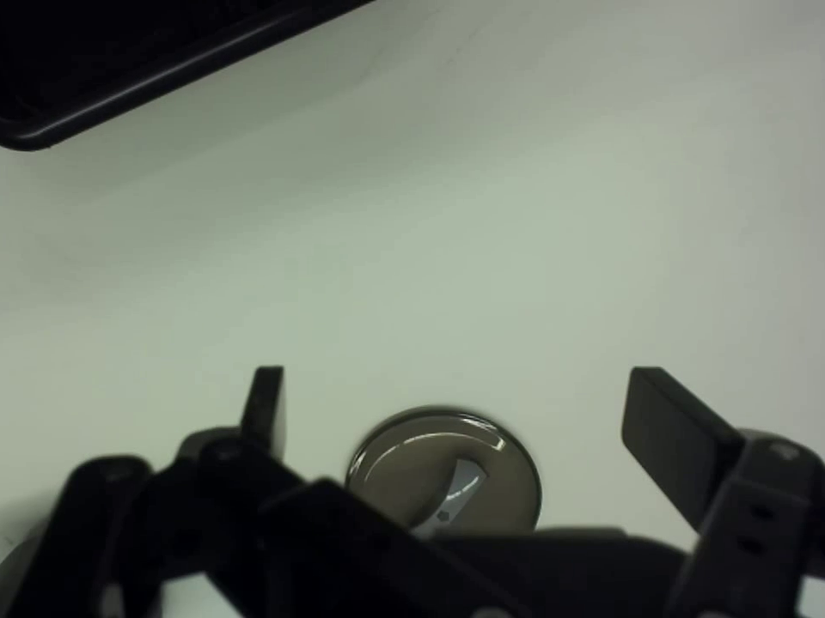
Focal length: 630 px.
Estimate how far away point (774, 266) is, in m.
0.313
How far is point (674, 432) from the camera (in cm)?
13.6
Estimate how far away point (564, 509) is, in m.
0.366
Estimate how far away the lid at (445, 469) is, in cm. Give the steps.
Actual size ≈ 10.8 cm
Edge pixels: (345, 474), (536, 466)
Apparent size = sqrt((536 - 345)^2 + (474 - 466)^2) = 191 px
Distance = focal length * actual size / apparent size = 630 * 10.8 / 191 = 35.6 cm
